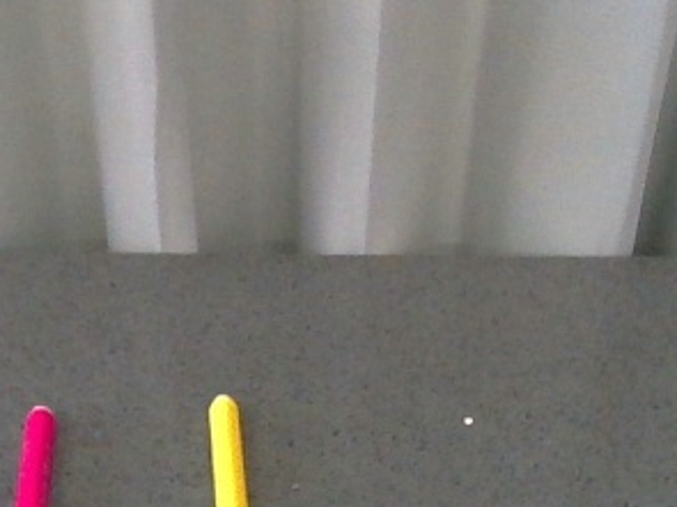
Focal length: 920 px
Tell me the distance between the camera and the surface at (545,471).

The surface at (545,471) sits about 19 inches away.

Tell me the distance between the camera and the surface at (198,129).

The surface at (198,129) sits about 24 inches away.

Tell me the distance between the camera and the surface at (30,299).

The surface at (30,299) sits about 23 inches away.

Tell me the distance between the camera and the surface at (228,329).

The surface at (228,329) sits about 23 inches away.

Tell me the distance between the camera and the surface at (556,235).

The surface at (556,235) sits about 27 inches away.

Tell me the distance between the camera and the surface at (255,106).

The surface at (255,106) sits about 25 inches away.

Guess how far the surface at (405,118) is from the lens.

I'd say 24 inches.

